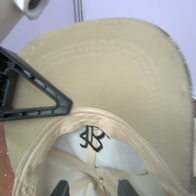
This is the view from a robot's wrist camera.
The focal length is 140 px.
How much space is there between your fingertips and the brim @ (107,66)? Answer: 91 mm
